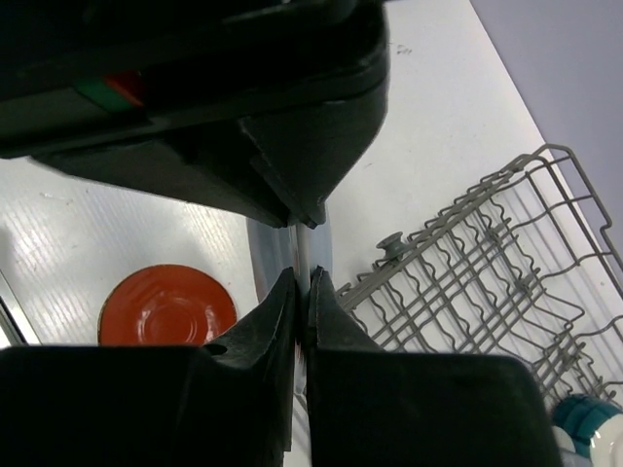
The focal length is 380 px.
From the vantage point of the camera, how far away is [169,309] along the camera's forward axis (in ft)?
1.18

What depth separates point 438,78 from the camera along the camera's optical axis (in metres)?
0.54

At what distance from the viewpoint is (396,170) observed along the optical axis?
490 mm

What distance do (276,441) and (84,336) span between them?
13.42 inches

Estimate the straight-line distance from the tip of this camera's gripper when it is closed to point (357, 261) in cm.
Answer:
30.4

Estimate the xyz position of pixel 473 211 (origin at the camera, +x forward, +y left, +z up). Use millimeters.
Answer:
(512, -207, 27)

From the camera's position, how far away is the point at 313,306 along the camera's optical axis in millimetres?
103

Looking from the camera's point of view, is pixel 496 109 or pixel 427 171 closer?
pixel 427 171

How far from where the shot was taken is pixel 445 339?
1.536 ft

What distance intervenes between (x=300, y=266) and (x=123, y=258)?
0.29 meters

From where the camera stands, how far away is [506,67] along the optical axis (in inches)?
23.53

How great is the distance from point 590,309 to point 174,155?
0.67 meters

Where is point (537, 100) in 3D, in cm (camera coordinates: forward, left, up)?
(58.2, -33.6, 20.1)

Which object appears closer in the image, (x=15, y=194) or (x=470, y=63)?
(x=15, y=194)

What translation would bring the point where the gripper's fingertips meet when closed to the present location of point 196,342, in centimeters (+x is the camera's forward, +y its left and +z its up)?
(21.2, 11.1, -8.7)

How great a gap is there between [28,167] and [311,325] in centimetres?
37.8

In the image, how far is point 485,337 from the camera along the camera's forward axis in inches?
19.08

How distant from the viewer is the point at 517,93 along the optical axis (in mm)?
595

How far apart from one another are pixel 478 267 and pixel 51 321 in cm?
47.8

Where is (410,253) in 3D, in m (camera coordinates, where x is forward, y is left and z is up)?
(0.467, -0.111, -0.027)

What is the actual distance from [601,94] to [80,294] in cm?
66.4

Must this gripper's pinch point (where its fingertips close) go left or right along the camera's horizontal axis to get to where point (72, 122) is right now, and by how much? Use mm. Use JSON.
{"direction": "left", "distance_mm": 27}

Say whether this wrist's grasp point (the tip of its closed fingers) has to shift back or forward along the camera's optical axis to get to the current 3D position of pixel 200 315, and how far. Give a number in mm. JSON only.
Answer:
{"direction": "forward", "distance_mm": 216}

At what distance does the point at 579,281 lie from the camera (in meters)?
0.57

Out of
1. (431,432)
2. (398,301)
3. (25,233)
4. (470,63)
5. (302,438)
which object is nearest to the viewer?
(431,432)

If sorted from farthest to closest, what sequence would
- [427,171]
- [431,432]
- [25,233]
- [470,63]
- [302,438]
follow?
1. [470,63]
2. [427,171]
3. [25,233]
4. [302,438]
5. [431,432]

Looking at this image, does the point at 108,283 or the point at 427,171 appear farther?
the point at 427,171
